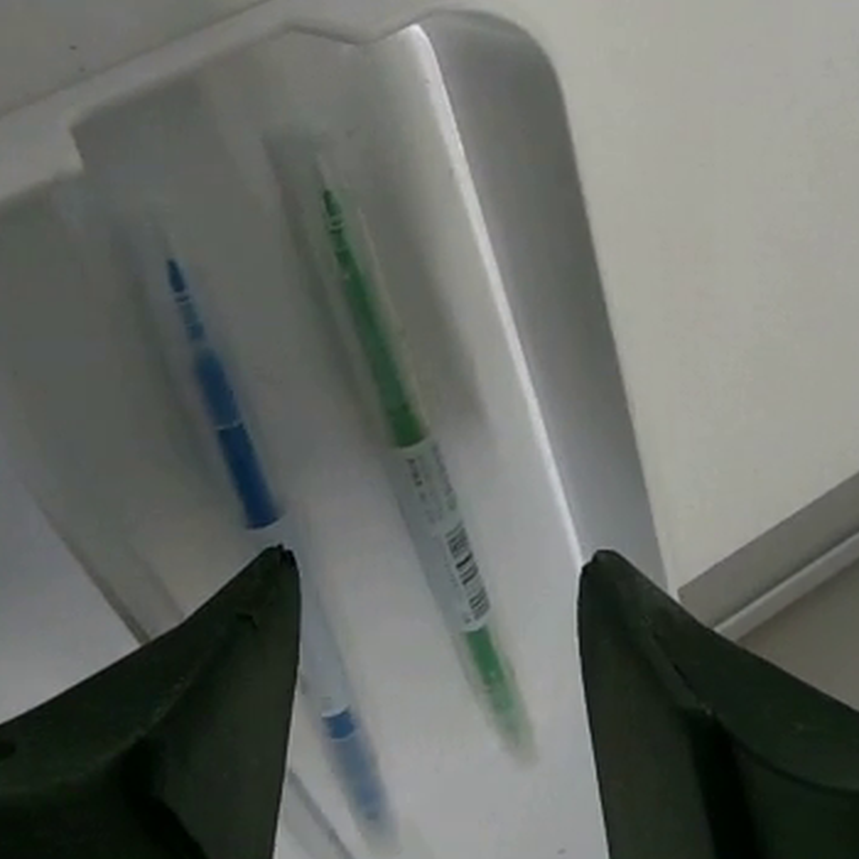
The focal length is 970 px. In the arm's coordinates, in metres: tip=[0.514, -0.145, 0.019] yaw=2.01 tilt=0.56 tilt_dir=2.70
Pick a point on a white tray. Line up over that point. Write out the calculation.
White tray: pixel (519, 175)
Where the gripper would land: (366, 479)
Error right in the image ≈ 0.018 m
Error up in the image ≈ 0.055 m
Image right, in the arm's axes = (cos(yaw), sin(yaw)) = (cos(2.01), sin(2.01)) = (-0.425, 0.905)
Image up, in the arm's axes = (-sin(yaw), cos(yaw)) = (-0.905, -0.425)
Move = error right × image right + error up × image up = 0.018 × (-0.425, 0.905) + 0.055 × (-0.905, -0.425) = (-0.057, -0.007) m
New position = tip + move = (0.514, -0.145) + (-0.057, -0.007) = (0.457, -0.152) m
Length of the move = √((-0.057)² + (-0.007)²) = 0.057 m
Lined up to begin with (within 0.02 m)? 0.057 ≥ 0.02, so no
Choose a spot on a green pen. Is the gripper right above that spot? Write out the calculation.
Green pen: pixel (416, 482)
Where the gripper would land: (366, 479)
Error right in the image ≈ 0.009 m
Error up in the image ≈ -0.003 m
Image right, in the arm's axes = (cos(yaw), sin(yaw)) = (cos(2.01), sin(2.01)) = (-0.425, 0.905)
Image up, in the arm's axes = (-sin(yaw), cos(yaw)) = (-0.905, -0.425)
Move = error right × image right + error up × image up = 0.009 × (-0.425, 0.905) + (-0.003) × (-0.905, -0.425) = (-0.001, 0.009) m
New position = tip + move = (0.514, -0.145) + (-0.001, 0.009) = (0.513, -0.136) m
Length of the move = √((-0.001)² + 0.009²) = 0.009 m
Lined up (within 0.02 m)? 0.009 < 0.02, so yes
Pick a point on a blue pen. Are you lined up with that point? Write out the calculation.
Blue pen: pixel (241, 457)
Where the gripper would land: (366, 479)
Error right in the image ≈ -0.022 m
Error up in the image ≈ 0.009 m
Image right, in the arm's axes = (cos(yaw), sin(yaw)) = (cos(2.01), sin(2.01)) = (-0.425, 0.905)
Image up, in the arm's axes = (-sin(yaw), cos(yaw)) = (-0.905, -0.425)
Move = error right × image right + error up × image up = -0.022 × (-0.425, 0.905) + 0.009 × (-0.905, -0.425) = (0.001, -0.024) m
New position = tip + move = (0.514, -0.145) + (0.001, -0.024) = (0.515, -0.169) m
Length of the move = √(0.001² + (-0.024)²) = 0.024 m
Lined up (within 0.02 m)? 0.024 ≥ 0.02, so no
